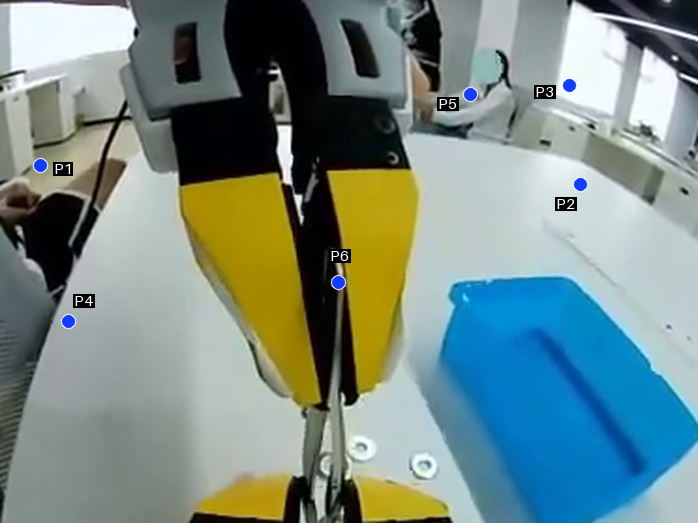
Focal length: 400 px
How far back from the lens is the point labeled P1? 2.60 meters.
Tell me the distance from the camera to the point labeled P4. 0.24 meters.
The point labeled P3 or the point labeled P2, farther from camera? The point labeled P3.
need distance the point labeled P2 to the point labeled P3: 4.53 meters.
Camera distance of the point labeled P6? 0.08 meters.
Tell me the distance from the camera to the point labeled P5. 2.16 meters.
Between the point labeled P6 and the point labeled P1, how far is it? 3.76 meters.
